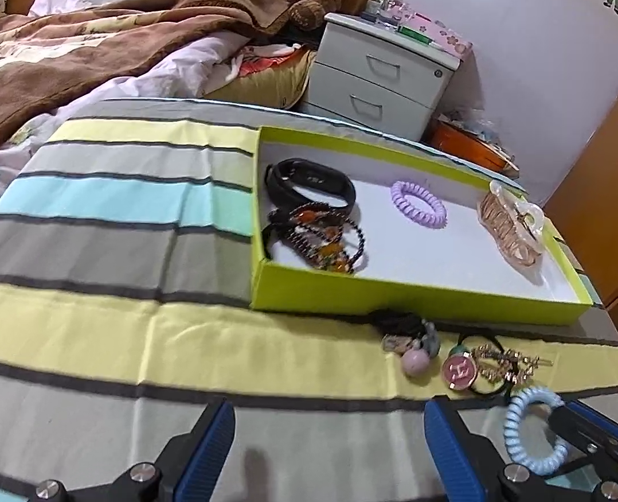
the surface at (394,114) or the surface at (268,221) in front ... the surface at (268,221)
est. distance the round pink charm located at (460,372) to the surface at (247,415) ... 4.6 inches
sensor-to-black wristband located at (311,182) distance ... 10.4 inches
